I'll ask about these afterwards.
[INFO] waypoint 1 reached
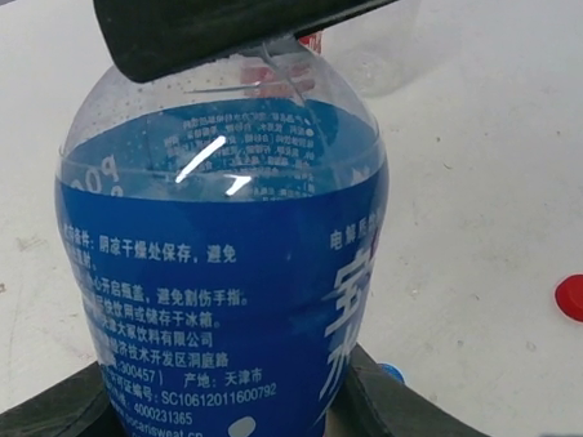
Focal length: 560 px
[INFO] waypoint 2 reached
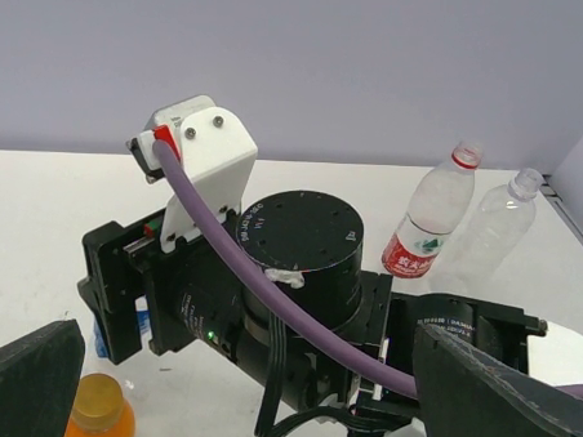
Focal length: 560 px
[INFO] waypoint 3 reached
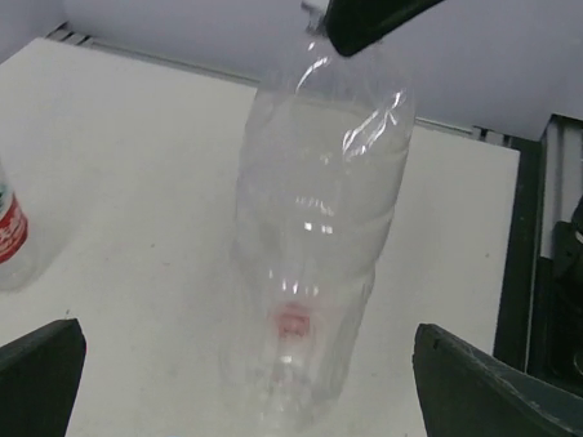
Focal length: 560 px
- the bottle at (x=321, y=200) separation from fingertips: 3.1 in
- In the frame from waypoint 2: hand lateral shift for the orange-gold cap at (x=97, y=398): left by 4.9 in
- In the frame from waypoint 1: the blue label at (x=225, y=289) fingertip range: 3.0 in
